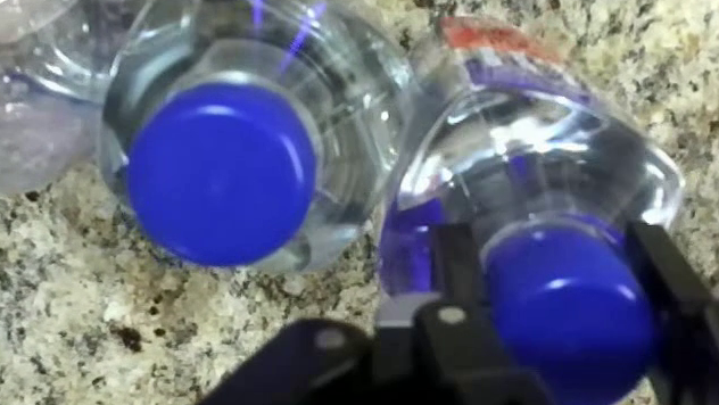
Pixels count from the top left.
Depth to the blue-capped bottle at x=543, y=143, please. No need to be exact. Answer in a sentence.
The blue-capped bottle at x=543, y=143 appears at a camera distance of 17 centimeters.
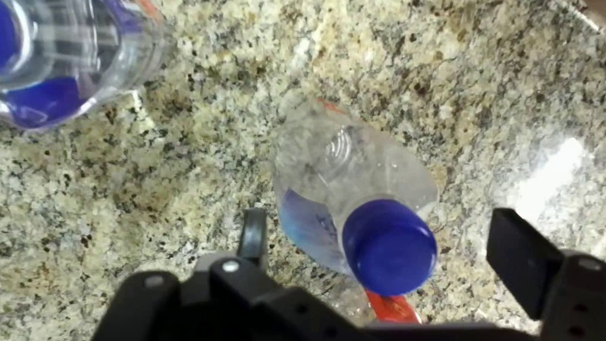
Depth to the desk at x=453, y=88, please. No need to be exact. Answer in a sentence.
The desk at x=453, y=88 appears at a camera distance of 32 centimeters.
